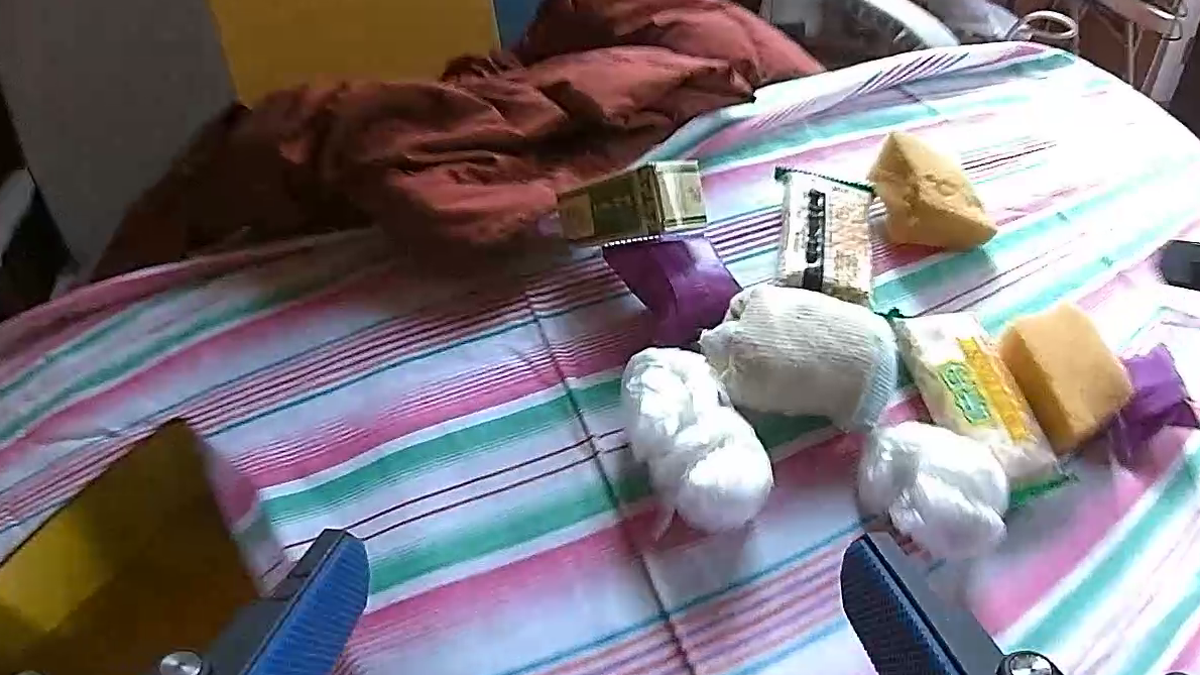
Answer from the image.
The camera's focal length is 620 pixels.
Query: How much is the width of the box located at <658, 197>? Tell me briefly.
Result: Around 3.0cm, I'd say.
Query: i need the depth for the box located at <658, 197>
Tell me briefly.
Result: I'd estimate 25.6cm.
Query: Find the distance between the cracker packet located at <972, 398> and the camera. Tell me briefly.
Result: It's about 23.3cm away.
